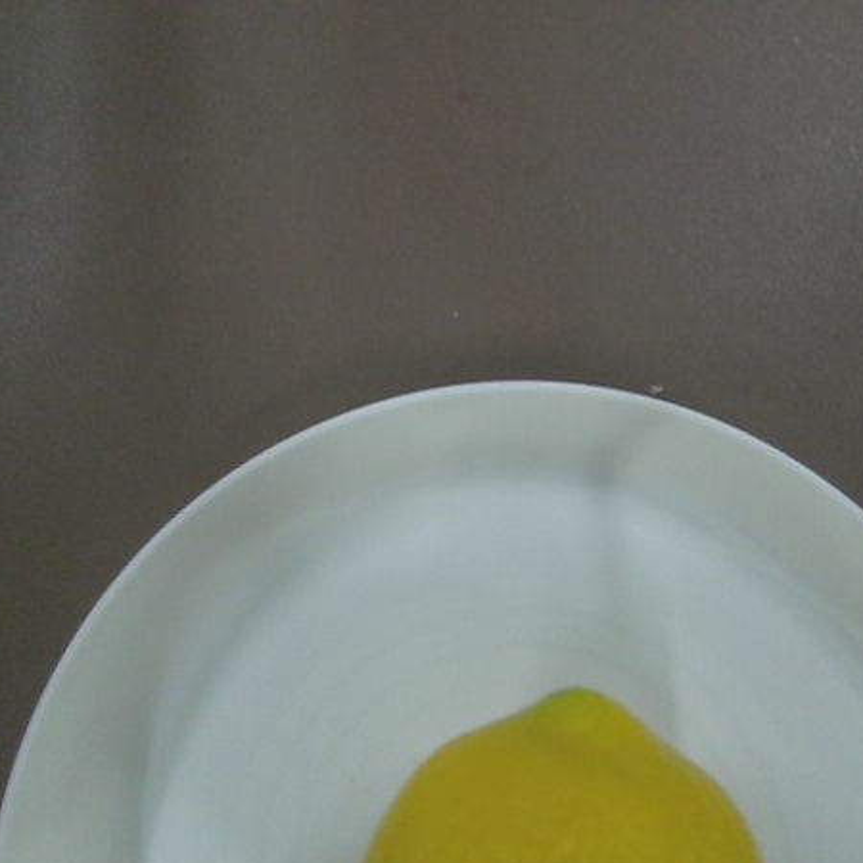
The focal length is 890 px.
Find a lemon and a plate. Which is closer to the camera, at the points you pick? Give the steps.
Lemon: pixel (557, 814), depth ≈ 13.3 cm
Plate: pixel (449, 555), depth ≈ 17.6 cm
Compare the depths: 13.3 < 17.6
Closer: lemon
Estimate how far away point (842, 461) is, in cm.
18.7
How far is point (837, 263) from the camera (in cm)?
19.5
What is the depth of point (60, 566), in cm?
18.1
